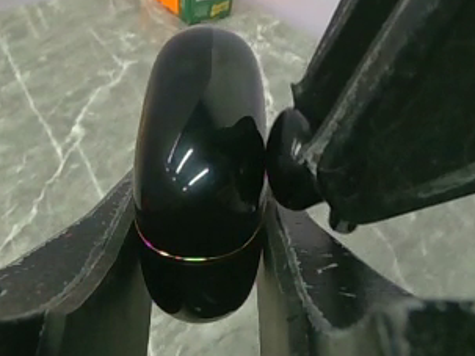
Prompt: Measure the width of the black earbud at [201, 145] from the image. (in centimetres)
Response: Approx. 2.3 cm.

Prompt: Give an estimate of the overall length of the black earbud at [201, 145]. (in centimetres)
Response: Approx. 5.7 cm.

